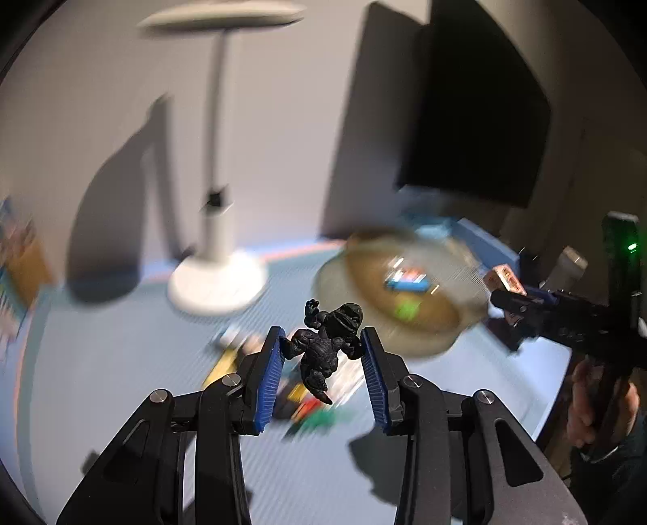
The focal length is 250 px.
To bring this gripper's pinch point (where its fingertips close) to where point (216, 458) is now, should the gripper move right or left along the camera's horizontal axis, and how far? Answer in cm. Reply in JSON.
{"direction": "left", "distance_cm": 2.6}

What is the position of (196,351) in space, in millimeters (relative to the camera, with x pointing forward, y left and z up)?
(269, 154, -101)

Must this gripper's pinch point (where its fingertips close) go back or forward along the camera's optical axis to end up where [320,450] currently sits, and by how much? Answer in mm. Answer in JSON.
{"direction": "forward", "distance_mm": 73}

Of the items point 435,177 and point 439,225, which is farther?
point 439,225

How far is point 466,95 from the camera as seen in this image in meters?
0.358

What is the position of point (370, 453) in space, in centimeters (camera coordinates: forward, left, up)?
(20.4, -5.2, -19.0)

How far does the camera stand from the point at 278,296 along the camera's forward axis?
377 millimetres

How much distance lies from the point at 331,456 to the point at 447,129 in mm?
565

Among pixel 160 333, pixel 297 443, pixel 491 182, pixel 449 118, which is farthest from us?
pixel 491 182

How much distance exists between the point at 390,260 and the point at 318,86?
359 millimetres

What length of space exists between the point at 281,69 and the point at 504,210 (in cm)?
126.2

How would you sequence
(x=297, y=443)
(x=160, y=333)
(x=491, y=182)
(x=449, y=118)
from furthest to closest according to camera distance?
(x=491, y=182)
(x=449, y=118)
(x=160, y=333)
(x=297, y=443)

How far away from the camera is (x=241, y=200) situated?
41.4 centimetres

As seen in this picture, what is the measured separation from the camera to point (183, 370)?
0.803 ft

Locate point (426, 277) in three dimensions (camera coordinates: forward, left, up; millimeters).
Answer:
(469, -212, -14)

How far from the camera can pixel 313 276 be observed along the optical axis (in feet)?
1.405

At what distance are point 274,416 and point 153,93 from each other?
455mm

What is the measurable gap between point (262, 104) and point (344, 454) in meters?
0.486

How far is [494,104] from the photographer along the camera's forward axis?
0.402 metres

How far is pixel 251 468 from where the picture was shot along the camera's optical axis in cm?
17.5

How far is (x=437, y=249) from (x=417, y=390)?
0.465 metres

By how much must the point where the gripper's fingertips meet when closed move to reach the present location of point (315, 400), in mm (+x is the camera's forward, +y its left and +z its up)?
(105, 6, -101)

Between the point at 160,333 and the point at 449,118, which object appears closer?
the point at 160,333

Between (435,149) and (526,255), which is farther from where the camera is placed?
(435,149)

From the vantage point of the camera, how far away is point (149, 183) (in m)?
0.312

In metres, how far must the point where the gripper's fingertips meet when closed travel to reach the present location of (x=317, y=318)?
0.010

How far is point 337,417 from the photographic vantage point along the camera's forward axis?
0.237 meters
